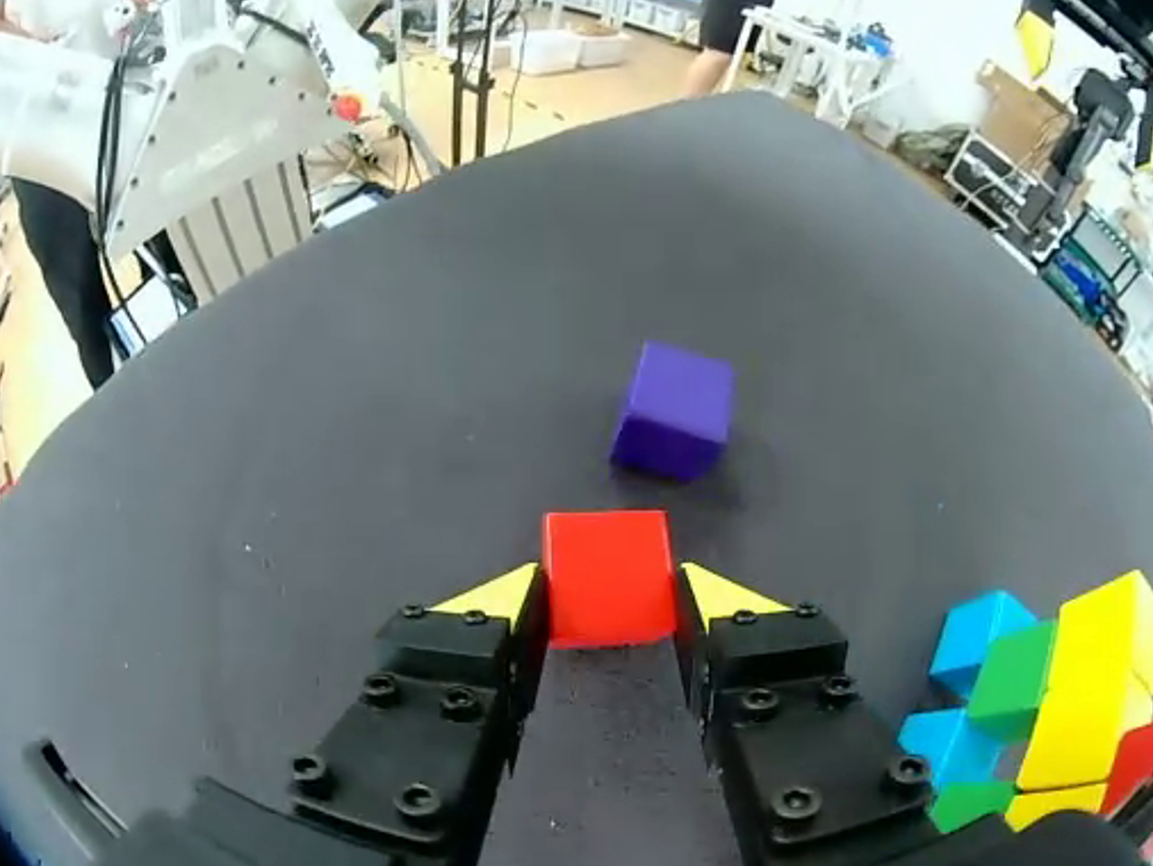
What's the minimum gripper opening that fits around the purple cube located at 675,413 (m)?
0.031
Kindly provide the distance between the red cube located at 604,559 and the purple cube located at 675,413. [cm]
4.9
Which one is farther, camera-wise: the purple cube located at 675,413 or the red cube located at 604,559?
purple cube
